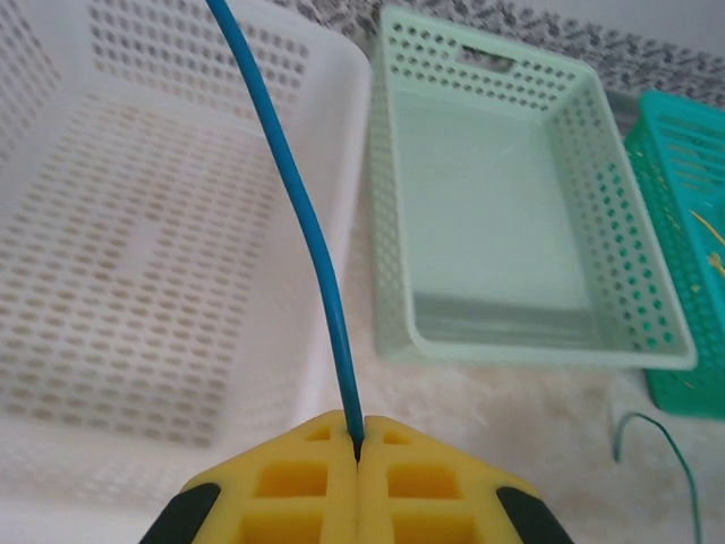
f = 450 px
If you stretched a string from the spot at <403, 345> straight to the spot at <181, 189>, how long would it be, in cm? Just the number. 22
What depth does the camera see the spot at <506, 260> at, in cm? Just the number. 44
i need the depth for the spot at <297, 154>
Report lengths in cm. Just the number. 40
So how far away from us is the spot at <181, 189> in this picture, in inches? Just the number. 14
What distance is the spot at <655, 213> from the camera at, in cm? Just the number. 42
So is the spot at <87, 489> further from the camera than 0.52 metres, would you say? no
